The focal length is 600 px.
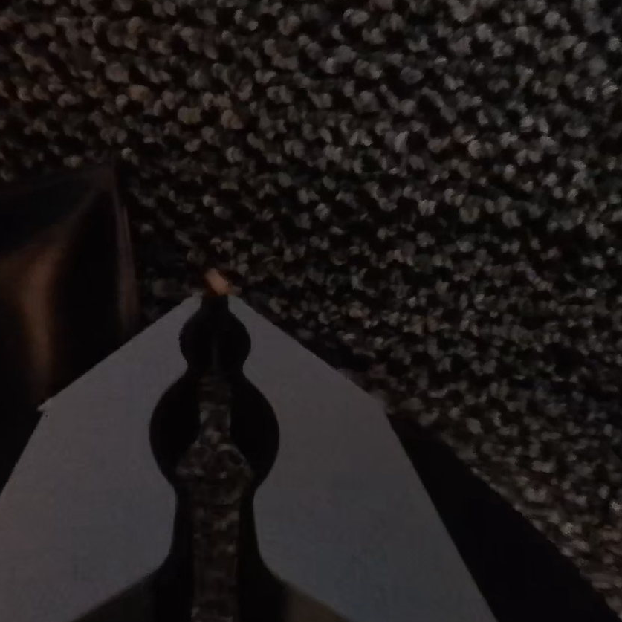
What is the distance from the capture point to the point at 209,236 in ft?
0.528

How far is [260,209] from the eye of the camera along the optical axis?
0.162 m

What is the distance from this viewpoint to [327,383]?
0.102 m

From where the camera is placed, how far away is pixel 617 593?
0.181 meters
